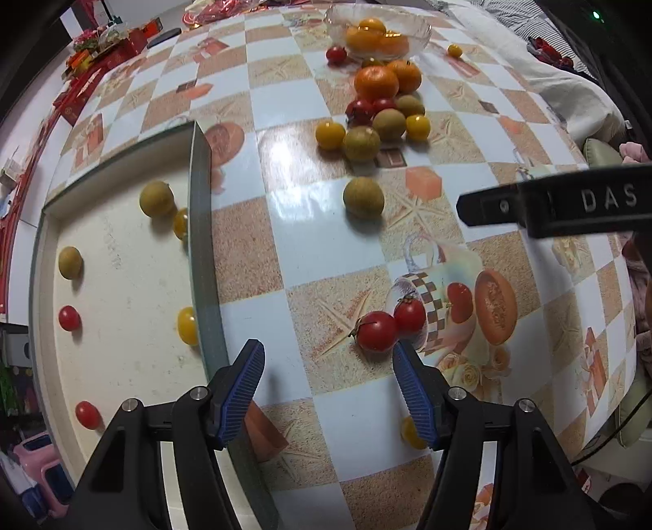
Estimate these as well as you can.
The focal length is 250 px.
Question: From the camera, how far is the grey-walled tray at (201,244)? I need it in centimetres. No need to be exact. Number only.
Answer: 13

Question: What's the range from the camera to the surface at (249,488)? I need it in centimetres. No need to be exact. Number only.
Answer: 10

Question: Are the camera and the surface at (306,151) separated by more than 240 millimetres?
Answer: no

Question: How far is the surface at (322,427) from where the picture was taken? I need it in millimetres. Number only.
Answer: 133

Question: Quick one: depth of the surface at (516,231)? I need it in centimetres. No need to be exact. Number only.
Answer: 16

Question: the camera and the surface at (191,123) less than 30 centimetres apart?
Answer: yes

